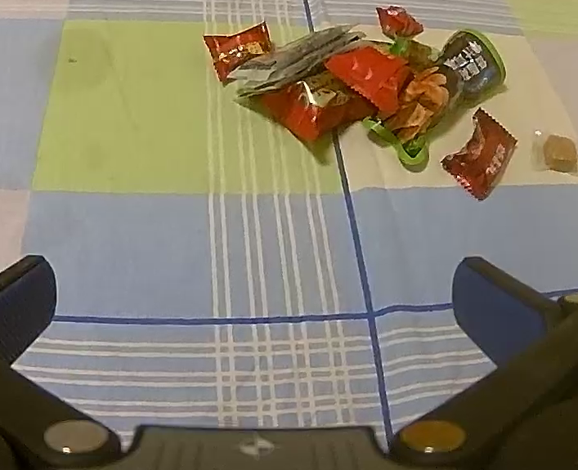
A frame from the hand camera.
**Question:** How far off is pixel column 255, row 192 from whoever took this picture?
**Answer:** 33.4 centimetres

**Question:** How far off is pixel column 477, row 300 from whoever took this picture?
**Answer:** 12.8 centimetres

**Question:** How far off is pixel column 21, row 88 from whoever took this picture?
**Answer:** 34.9 centimetres

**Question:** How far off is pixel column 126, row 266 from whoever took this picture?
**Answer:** 30.0 centimetres

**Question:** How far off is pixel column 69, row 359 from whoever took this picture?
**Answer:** 27.0 centimetres

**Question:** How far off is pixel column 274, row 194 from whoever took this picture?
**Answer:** 33.5 centimetres

